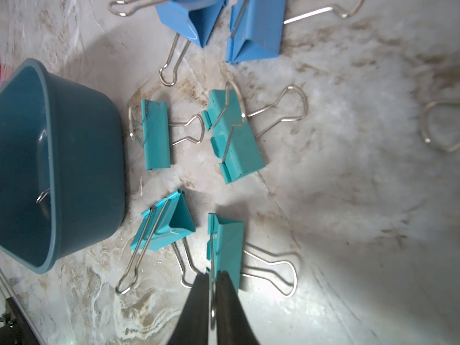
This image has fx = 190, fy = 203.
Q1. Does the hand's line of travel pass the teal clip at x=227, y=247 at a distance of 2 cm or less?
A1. yep

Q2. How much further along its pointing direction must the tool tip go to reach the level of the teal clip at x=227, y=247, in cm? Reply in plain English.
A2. Still 2.3 cm.

